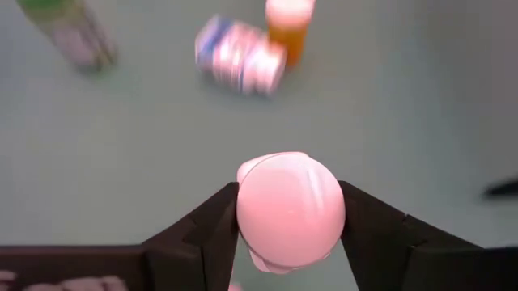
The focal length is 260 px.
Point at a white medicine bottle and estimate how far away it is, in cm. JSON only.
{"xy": [289, 211], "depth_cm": 8.8}
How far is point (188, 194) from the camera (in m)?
0.23
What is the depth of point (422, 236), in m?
0.06
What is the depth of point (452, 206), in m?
0.23
